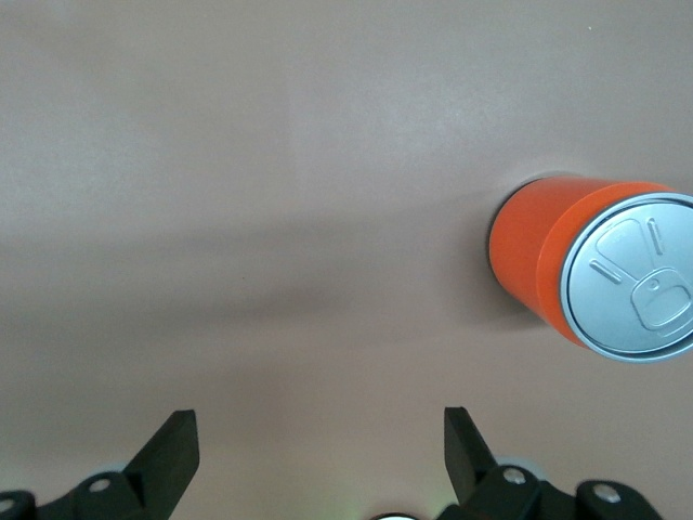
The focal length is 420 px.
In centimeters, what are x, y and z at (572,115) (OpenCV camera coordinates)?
(29.2, -19.1, 54.3)

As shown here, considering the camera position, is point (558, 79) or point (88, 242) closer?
point (558, 79)

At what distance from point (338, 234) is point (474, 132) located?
0.228 meters

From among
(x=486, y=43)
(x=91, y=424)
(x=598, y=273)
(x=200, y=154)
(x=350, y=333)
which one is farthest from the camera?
(x=91, y=424)

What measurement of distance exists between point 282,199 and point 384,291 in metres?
0.196

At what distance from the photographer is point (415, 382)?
0.641 m

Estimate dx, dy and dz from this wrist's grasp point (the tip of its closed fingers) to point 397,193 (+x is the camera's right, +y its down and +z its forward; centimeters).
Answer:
(7.8, -15.4, 41.2)

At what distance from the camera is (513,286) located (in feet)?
1.710

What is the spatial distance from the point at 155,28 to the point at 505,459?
2.638ft

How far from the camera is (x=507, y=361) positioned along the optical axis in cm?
62.7

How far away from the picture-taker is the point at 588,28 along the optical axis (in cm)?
51.9

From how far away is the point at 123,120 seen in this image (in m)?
0.566

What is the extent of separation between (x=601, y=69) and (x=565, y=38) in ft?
0.202

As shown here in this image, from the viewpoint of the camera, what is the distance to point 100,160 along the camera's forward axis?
580 mm

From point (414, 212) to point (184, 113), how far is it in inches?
13.36

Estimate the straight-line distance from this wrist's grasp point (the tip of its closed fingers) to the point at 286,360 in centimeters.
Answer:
49.3

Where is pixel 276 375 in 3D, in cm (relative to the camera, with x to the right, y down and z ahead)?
(-11.2, 17.6, 64.7)

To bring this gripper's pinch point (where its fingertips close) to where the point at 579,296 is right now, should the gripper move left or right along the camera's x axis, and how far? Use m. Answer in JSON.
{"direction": "right", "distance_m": 0.231}

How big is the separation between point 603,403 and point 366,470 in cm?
38.5

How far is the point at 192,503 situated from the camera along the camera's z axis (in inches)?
27.98

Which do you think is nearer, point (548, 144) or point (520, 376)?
point (548, 144)

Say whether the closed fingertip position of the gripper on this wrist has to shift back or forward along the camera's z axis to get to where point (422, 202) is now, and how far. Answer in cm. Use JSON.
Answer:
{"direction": "forward", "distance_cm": 41.4}

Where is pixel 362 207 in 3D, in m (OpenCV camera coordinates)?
(0.018, -0.075, 0.582)

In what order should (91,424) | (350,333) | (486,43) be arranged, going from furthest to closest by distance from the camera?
(91,424) → (350,333) → (486,43)

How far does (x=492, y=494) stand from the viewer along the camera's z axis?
0.101 m

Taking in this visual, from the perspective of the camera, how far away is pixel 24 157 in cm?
58.2

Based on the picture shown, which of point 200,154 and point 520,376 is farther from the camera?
point 520,376
